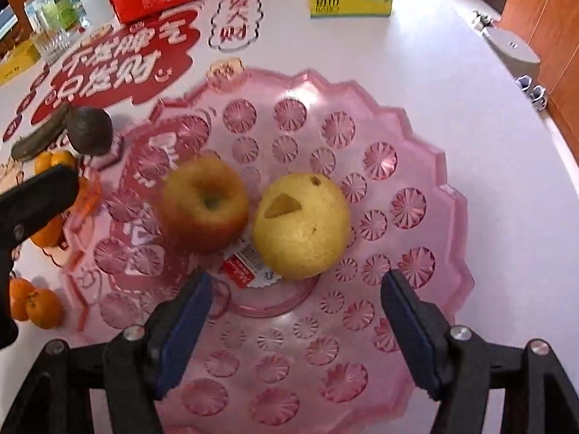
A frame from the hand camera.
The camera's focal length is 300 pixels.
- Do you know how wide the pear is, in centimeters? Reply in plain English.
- That'd be about 6.5 cm.
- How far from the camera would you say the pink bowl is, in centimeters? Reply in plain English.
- Somewhere near 19.1 cm.
